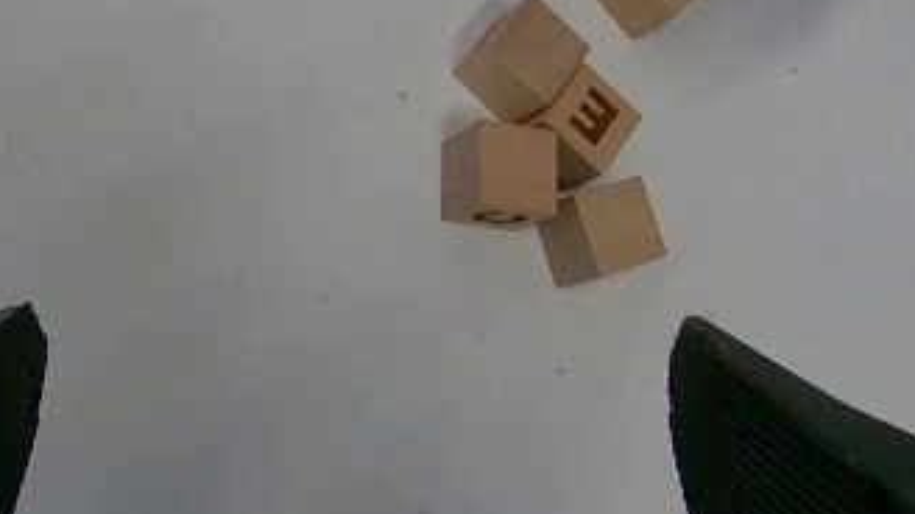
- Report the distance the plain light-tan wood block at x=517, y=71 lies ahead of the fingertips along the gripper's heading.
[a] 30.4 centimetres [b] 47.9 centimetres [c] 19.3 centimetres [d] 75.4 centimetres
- [c] 19.3 centimetres
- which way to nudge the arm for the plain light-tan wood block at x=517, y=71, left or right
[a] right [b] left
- [a] right
